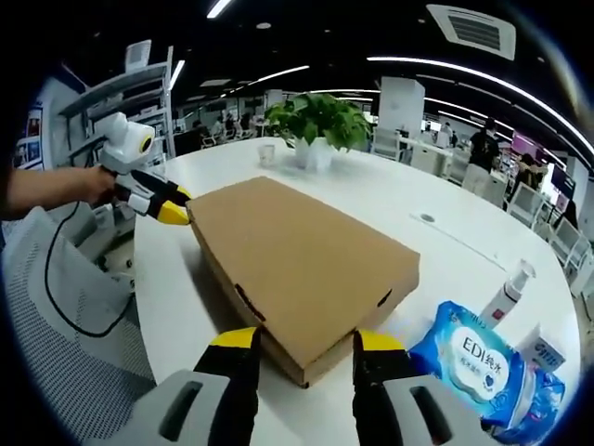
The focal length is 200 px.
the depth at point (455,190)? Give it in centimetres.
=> 67.6cm
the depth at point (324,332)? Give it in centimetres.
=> 10.4cm
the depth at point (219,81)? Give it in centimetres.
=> 406.4cm
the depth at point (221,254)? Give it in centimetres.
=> 16.0cm
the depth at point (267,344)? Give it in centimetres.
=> 11.6cm
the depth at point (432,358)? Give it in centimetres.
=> 12.4cm
